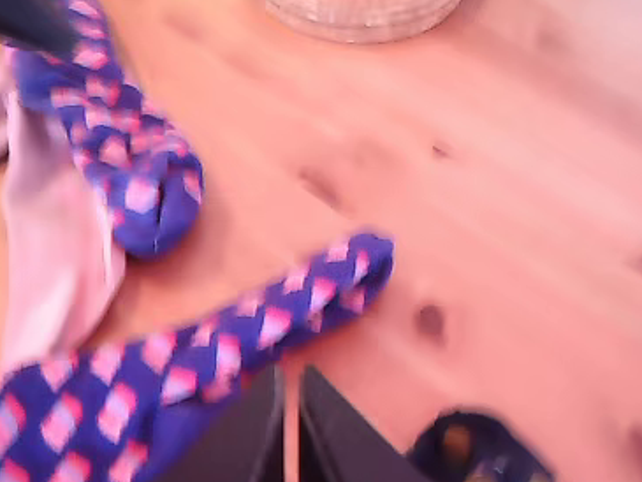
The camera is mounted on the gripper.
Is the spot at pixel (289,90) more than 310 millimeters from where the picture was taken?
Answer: yes
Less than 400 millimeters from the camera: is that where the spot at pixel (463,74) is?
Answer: no
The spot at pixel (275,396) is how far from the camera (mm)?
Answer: 117 millimeters
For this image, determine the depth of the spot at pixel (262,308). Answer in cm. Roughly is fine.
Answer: 40 centimeters
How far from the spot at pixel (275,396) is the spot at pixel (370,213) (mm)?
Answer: 385 millimeters
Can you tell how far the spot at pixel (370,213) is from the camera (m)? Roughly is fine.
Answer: 0.50 meters
